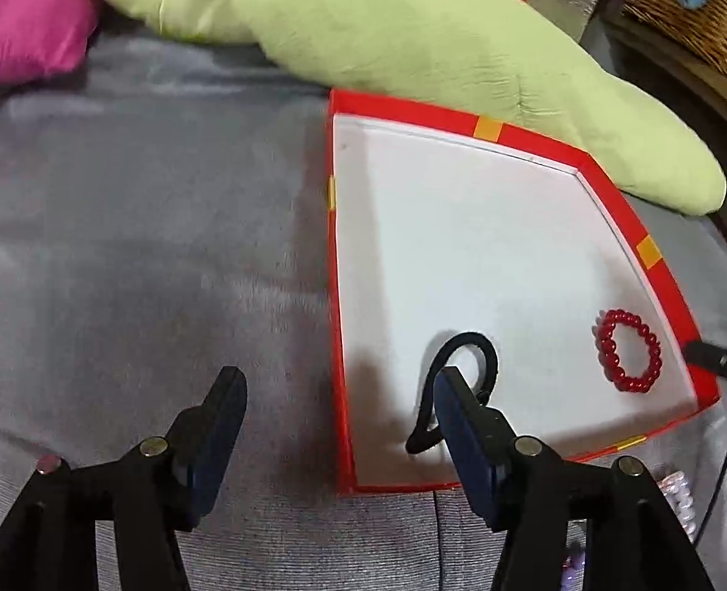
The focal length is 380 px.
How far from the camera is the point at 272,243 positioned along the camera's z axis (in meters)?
0.199

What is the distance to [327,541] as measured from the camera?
0.120 m

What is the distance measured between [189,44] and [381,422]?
14.94 inches

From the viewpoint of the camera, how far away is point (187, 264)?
177 mm

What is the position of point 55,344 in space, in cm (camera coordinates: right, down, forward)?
(-14.6, 2.6, 13.2)

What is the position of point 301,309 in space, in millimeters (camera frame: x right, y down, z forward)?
(-30, 7, 179)

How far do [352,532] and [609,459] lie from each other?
14.1 cm

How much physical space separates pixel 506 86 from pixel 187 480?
362 millimetres

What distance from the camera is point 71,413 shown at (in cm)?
11.8

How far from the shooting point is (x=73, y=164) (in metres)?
0.205

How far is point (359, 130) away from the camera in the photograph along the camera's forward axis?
0.898 feet

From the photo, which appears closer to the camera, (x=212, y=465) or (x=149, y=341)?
(x=212, y=465)

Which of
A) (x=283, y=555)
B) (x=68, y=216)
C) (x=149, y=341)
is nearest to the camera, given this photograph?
(x=283, y=555)

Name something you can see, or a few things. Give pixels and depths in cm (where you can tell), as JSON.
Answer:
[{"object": "red bead bracelet", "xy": [629, 351]}, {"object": "wicker basket", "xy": [716, 12]}, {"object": "black hair tie", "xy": [491, 361]}, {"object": "green pillow", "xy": [368, 24], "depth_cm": 24.8}]

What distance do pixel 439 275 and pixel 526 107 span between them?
225 mm

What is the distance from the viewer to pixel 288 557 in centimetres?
11.3

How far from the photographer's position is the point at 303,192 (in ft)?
0.748

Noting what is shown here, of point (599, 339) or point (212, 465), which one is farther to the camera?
point (599, 339)
